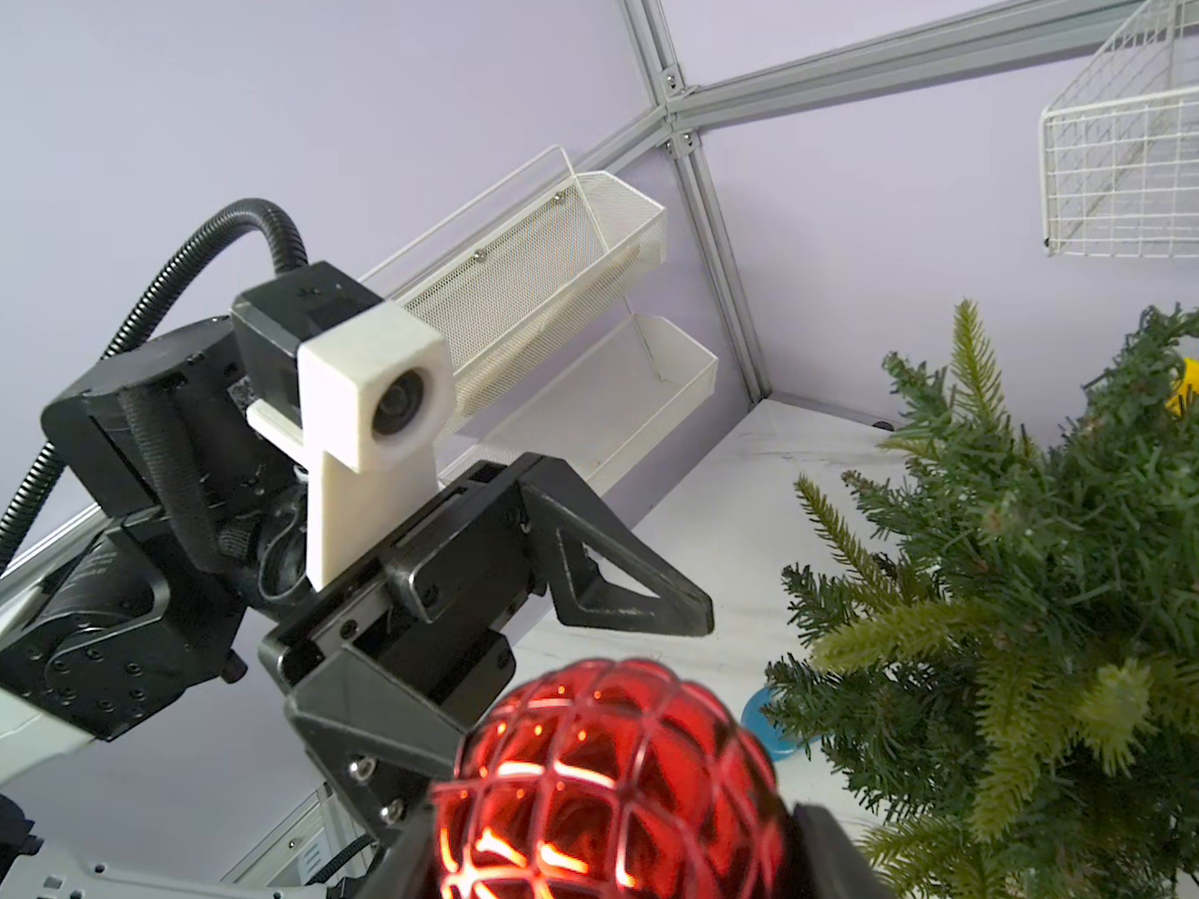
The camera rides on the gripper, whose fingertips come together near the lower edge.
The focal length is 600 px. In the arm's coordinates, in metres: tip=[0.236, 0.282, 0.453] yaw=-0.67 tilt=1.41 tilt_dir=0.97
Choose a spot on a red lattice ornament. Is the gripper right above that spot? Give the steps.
Red lattice ornament: pixel (610, 816)
Spot straight below the gripper: (618, 847)
Error right in the picture ≈ 0.008 m
Error up in the picture ≈ -0.009 m (measured in the arm's xy plane; from this camera angle, the point appears above the landing spot)
Picture right, in the arm's axes = (cos(yaw), sin(yaw)) = (cos(-0.67), sin(-0.67)) = (0.784, -0.621)
Picture up, in the arm's axes = (-sin(yaw), cos(yaw)) = (0.621, 0.784)
Move = error right × picture right + error up × picture up = 0.008 × (0.784, -0.621) + (-0.009) × (0.621, 0.784) = (0.001, -0.012) m
New position = tip + move = (0.236, 0.282) + (0.001, -0.012) = (0.237, 0.270) m
Length of the move = √(0.001² + (-0.012)²) = 0.012 m
Lined up (within 0.02 m)? 0.012 < 0.02, so yes
